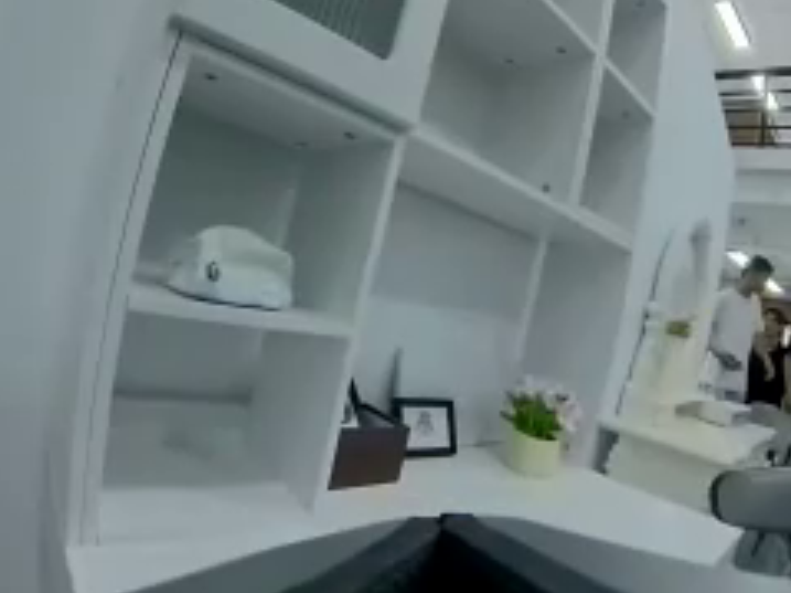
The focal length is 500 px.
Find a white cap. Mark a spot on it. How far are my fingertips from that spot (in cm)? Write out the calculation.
Where the fingertips would meet: at (458, 487), depth ≈ 11.0 cm
White cap: at (233, 269), depth ≈ 50.1 cm
Forward = object depth - fingertip depth = 50.1 - 11.0 = 39.1 cm
Right of the fingertips ≈ -20.7 cm
Down from the fingertips ≈ -4.1 cm
Distance = √(forward² + right² + down²) = √(39.1² + (-20.7)² + (-4.1)²) = 44.4 cm
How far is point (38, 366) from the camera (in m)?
0.544
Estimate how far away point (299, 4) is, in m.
0.474
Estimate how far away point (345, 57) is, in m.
0.514
